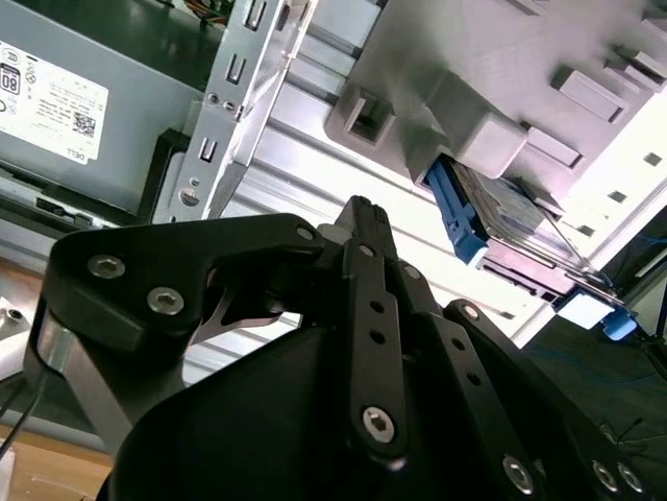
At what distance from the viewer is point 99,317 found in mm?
70

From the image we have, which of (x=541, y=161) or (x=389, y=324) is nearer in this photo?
(x=389, y=324)

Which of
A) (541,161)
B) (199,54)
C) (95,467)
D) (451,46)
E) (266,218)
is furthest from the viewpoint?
(95,467)

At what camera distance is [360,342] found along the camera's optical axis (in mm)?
80

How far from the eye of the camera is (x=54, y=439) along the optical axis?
2.690ft

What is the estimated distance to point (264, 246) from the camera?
0.334 feet

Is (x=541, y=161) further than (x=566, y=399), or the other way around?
(x=541, y=161)

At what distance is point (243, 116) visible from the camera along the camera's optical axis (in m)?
0.179

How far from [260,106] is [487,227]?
0.203 metres

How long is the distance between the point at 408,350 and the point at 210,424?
5.6 centimetres

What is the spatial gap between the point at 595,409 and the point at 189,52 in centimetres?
210.1

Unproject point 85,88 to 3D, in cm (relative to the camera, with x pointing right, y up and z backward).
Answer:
(-11.2, 7.3, -18.5)

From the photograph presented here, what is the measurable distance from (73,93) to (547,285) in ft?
0.872

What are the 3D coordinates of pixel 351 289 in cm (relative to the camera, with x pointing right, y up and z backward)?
(0.4, -1.0, -9.6)

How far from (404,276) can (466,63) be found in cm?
25.3

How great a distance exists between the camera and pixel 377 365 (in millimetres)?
77

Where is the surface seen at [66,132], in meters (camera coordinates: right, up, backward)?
(-0.128, 0.056, -0.196)

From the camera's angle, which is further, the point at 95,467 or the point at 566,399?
the point at 95,467

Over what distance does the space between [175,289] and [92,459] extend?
38.22 inches

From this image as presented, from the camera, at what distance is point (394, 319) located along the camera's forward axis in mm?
93

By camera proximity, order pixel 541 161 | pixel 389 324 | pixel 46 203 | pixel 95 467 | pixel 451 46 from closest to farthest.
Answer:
pixel 389 324 → pixel 46 203 → pixel 451 46 → pixel 541 161 → pixel 95 467

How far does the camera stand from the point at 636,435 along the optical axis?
1.837 meters

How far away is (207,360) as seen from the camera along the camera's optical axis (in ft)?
1.654
